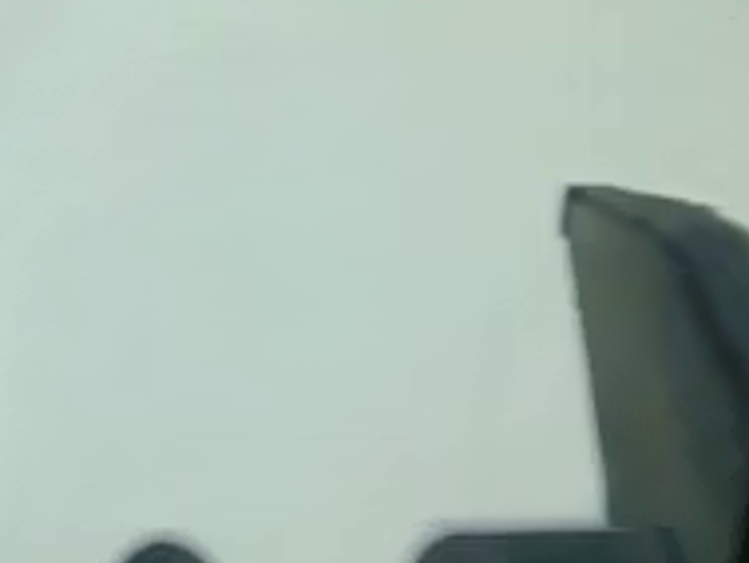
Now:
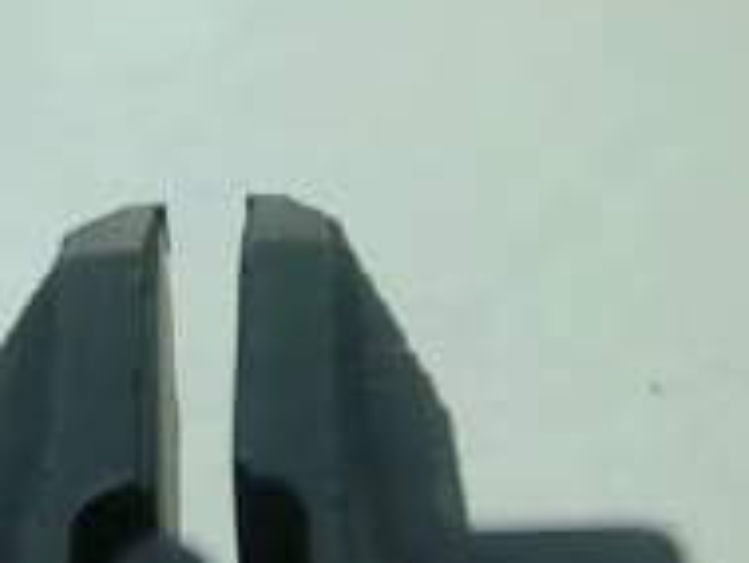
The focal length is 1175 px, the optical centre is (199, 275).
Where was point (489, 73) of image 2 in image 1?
[475, 241]
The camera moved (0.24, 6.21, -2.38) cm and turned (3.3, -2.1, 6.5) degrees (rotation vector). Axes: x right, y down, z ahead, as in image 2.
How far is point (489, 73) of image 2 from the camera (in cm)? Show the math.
Match in image 1: (475, 241)
Lens distortion: small
With the camera's turn undone = (475, 241) rotated by (-3.3, 2.1, -6.5) degrees = (519, 275)
Parallax in y = 275 - 73 = 202 px
Pixels from centre = 275 - 275 = 0 px
Depth = (focal length × move down - pixels from centre × move ahead) / parallax = (1175 × 6.21 - 0 × (-2.38)) / 202 = (7296.75 - 0) / 202 = 7296.75 / 202 = 36.1 cm
